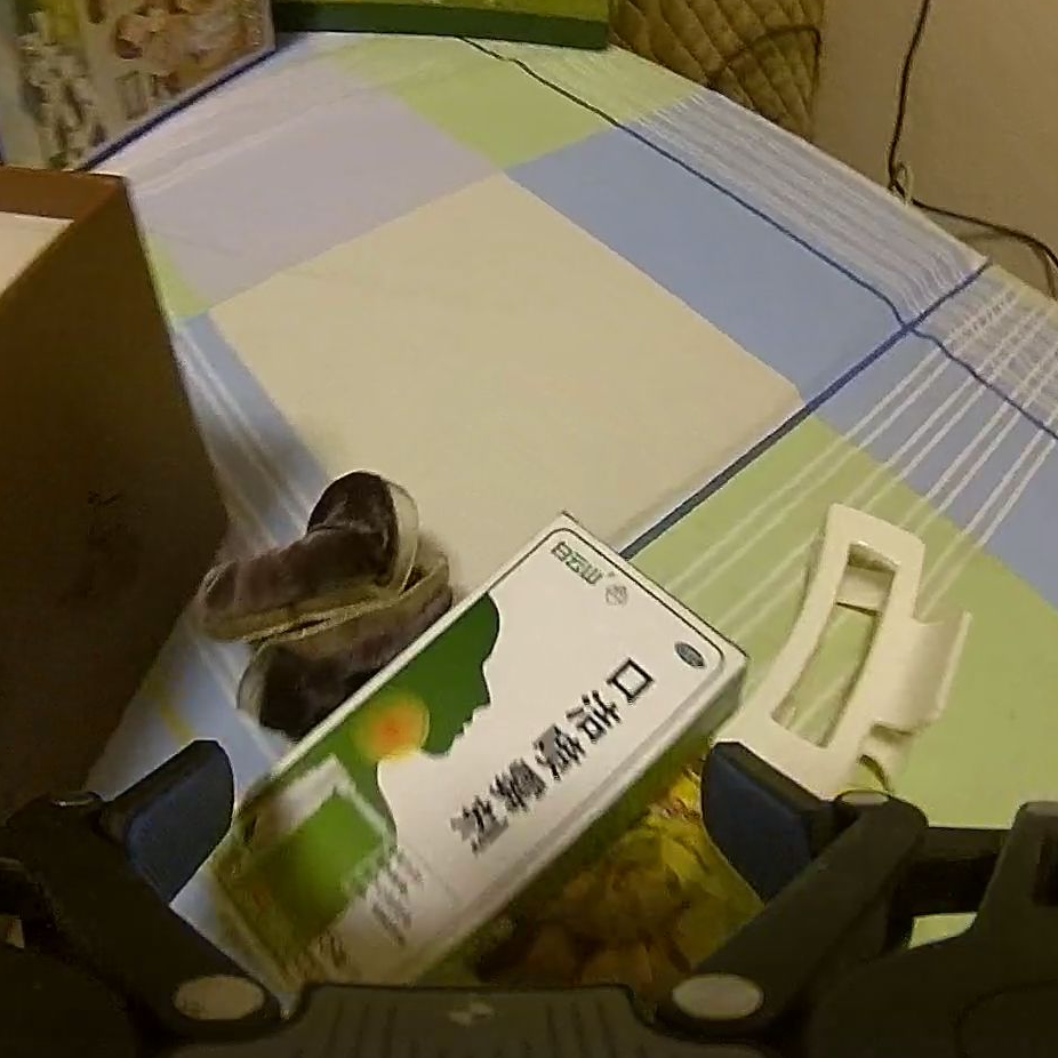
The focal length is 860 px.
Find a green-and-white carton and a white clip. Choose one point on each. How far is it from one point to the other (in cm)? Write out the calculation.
Green-and-white carton: at (525, 731), depth ≈ 16.4 cm
White clip: at (899, 696), depth ≈ 18.3 cm
Difference across the image ≈ 9.2 cm
Depth difference = 18.3 − 16.4 = 1.9 cm
Straight-line distance = √(difference across the image² + depth difference²) = √(9.2² + 1.9²) = 9.4 cm
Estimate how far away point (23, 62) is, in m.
0.295
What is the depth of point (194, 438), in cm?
20.8
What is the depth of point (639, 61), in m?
0.427
